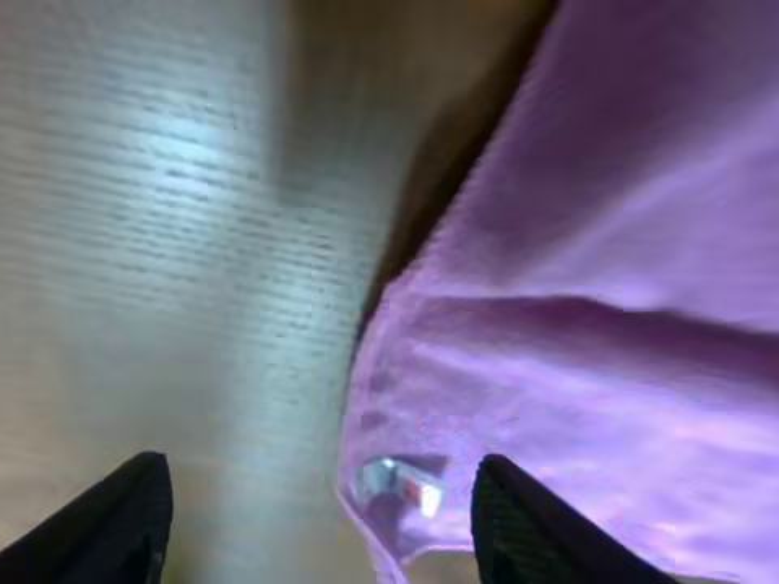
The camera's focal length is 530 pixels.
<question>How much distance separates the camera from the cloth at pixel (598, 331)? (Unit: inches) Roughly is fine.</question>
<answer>6</answer>
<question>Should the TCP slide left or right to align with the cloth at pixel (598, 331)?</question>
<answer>right</answer>
